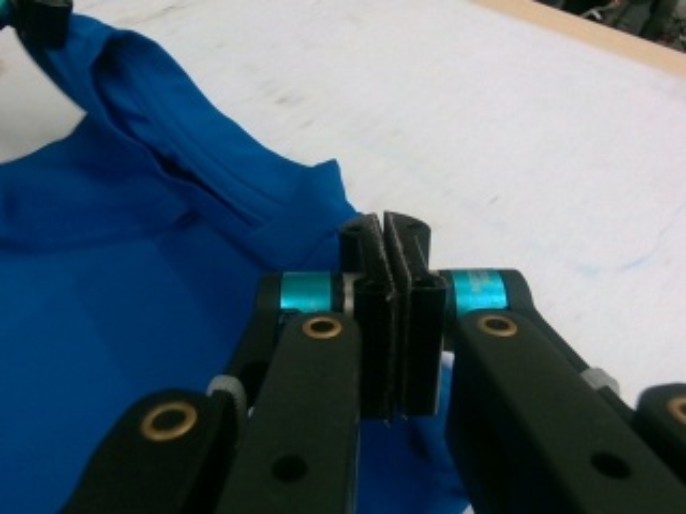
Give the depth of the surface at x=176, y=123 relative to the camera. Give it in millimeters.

183mm

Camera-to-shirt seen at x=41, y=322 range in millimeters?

205mm

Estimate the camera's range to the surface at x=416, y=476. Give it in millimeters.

154mm

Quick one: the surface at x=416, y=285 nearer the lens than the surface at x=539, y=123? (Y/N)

Y

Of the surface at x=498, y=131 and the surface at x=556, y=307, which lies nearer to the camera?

the surface at x=556, y=307

